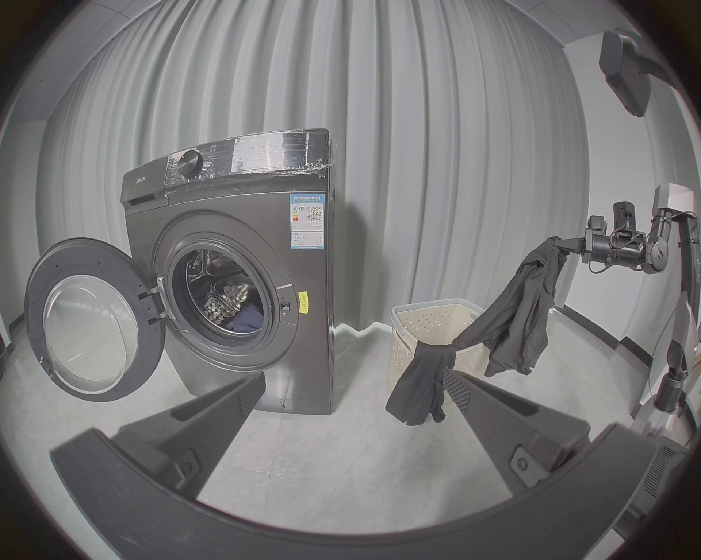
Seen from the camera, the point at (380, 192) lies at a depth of 0.850 m.
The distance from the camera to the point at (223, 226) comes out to 0.354 m.
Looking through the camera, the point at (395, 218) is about 0.927 m away.
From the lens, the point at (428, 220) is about 0.933 m away.
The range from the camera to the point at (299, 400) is 0.547 m.
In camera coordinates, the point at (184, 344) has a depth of 0.458 m.
